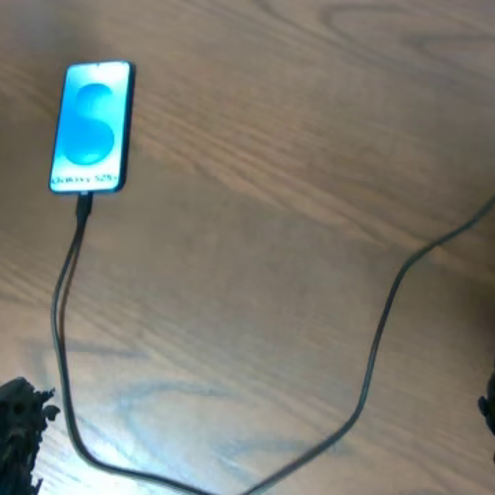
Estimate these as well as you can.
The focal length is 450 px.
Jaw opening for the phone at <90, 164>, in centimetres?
Approximately 7.6 centimetres.
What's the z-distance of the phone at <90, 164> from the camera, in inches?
Approximately 17.8 inches.
